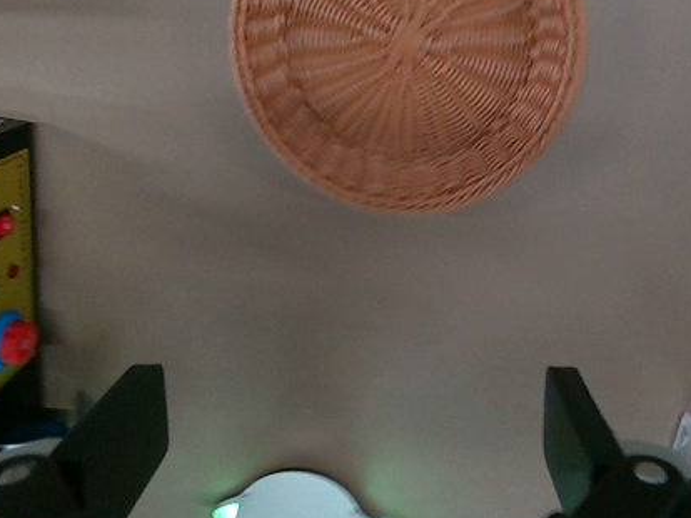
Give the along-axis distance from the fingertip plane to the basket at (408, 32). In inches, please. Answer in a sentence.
To be level with the basket at (408, 32), the gripper must still advance 17.0 in.

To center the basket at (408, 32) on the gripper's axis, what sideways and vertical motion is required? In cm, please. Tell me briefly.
Go 1.4 cm to the right and 10.3 cm up.

